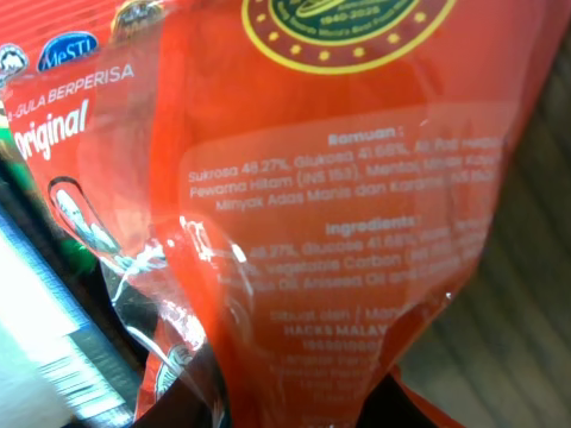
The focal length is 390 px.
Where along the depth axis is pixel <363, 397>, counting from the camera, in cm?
6.2
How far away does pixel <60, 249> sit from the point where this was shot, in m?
0.122
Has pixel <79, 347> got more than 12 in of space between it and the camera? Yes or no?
No
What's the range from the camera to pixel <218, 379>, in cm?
7.2
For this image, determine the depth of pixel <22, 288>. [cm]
12.1
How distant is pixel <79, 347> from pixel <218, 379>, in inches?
3.1
